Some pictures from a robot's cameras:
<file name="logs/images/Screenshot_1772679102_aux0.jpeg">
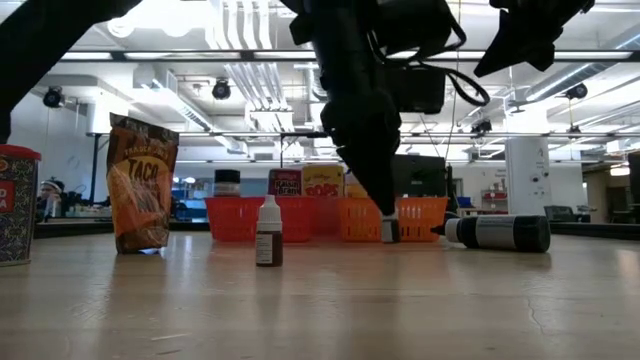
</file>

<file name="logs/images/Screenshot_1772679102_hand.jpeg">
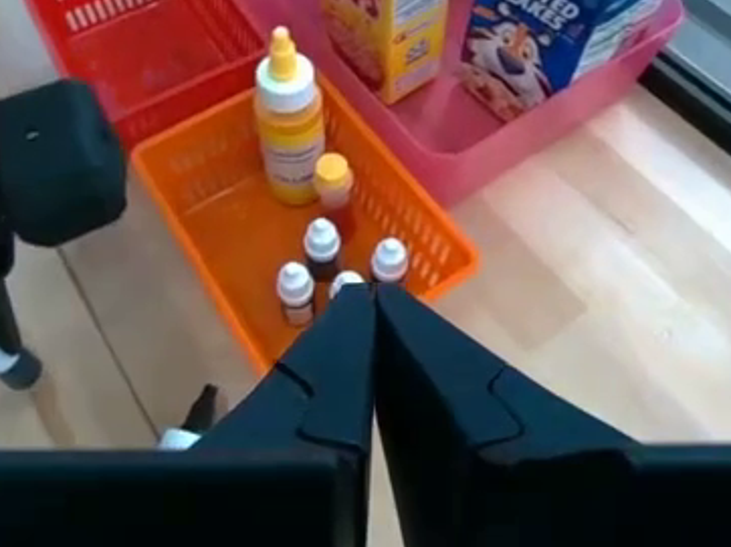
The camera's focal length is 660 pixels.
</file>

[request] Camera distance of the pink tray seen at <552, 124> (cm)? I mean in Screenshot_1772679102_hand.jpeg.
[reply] Somewhere near 36.5 centimeters.
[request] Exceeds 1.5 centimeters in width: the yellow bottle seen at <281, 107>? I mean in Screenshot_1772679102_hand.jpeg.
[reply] yes
